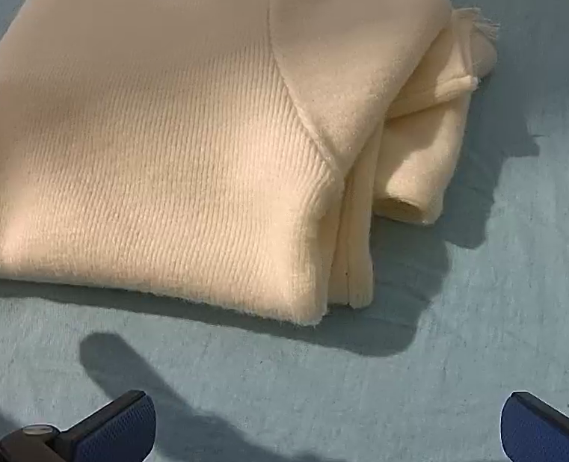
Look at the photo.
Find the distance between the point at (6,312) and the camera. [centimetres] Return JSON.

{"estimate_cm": 22.1}

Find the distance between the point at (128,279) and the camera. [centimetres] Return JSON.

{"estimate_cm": 20.2}

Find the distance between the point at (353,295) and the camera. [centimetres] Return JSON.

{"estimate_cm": 20.7}

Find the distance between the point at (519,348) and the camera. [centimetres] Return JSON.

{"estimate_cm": 21.0}

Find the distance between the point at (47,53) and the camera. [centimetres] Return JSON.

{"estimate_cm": 23.0}

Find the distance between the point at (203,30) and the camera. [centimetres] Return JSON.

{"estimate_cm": 23.1}

